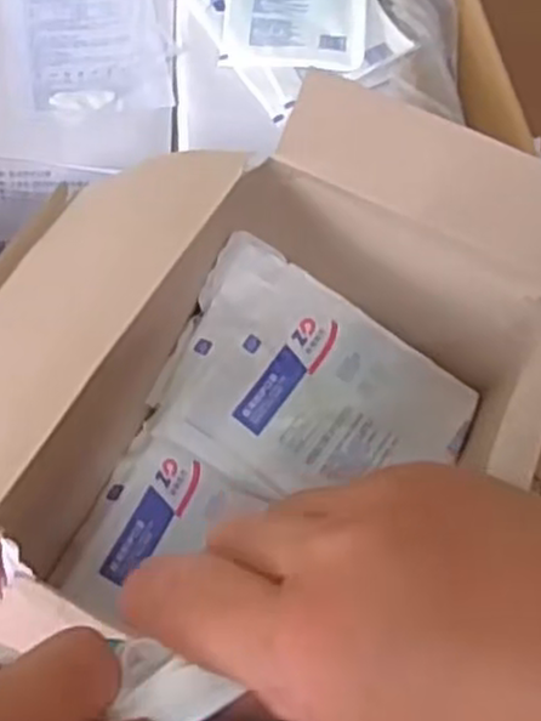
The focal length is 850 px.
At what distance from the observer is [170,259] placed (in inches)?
17.42

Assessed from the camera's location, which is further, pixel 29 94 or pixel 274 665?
pixel 29 94

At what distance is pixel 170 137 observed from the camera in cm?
71.0

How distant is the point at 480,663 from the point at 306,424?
15.86 inches

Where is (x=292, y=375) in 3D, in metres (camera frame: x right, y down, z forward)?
(0.015, 0.009, 0.587)

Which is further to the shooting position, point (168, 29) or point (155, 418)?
point (168, 29)

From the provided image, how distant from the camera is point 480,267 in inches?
19.69

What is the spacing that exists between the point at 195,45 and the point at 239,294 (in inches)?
11.83

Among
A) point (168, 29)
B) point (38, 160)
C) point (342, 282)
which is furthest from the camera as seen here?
point (168, 29)

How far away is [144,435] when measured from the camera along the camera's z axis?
57.6 cm

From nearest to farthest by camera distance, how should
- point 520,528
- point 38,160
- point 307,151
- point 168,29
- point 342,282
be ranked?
point 520,528, point 307,151, point 342,282, point 38,160, point 168,29

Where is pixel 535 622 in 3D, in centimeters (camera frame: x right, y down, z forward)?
(5.4, 5.3, 18.9)

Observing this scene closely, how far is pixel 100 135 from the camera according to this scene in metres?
0.696

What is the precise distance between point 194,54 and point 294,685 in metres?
0.656

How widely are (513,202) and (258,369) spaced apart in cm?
20.9

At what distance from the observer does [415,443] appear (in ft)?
1.917

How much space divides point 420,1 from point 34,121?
0.381 m

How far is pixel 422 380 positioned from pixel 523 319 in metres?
0.089

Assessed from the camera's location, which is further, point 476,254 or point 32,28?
point 32,28

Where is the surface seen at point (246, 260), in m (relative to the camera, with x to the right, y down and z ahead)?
(-0.016, -0.068, 0.569)

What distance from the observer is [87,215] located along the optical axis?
0.557m

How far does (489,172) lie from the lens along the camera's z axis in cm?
45.5

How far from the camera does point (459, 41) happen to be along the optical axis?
2.551ft
